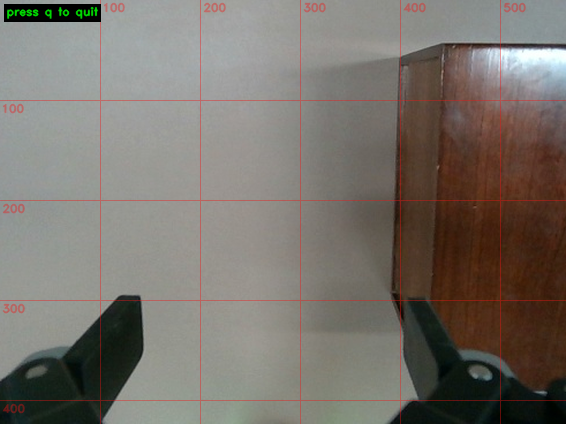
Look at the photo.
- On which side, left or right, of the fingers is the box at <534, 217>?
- Right.
